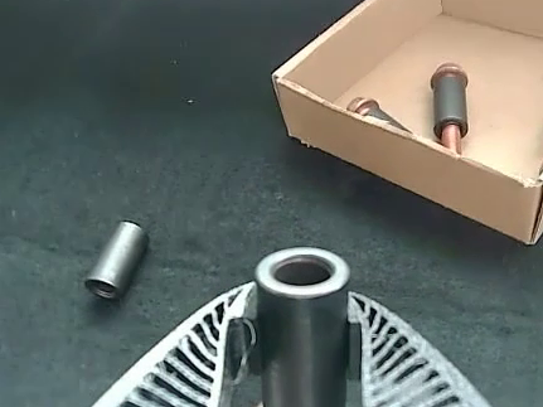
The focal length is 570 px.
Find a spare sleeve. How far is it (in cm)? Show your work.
Pixel: (117, 258)
Opposite edges: (98, 296), (139, 227)
Span in the image = sqrt((139 - 98)^2 + (296 - 227)^2) = 80 px
Actual span ≈ 4.2 cm
Depth = focal length * actual span / span in the image = 570 * 4.2 / 80 = 29.9 cm
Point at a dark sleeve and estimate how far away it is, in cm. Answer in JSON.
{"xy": [301, 358], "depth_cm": 11.8}
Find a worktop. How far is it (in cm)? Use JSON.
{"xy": [45, 105], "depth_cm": 43.9}
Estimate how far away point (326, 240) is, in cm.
30.1
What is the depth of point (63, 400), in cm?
26.8
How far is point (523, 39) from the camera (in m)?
0.362
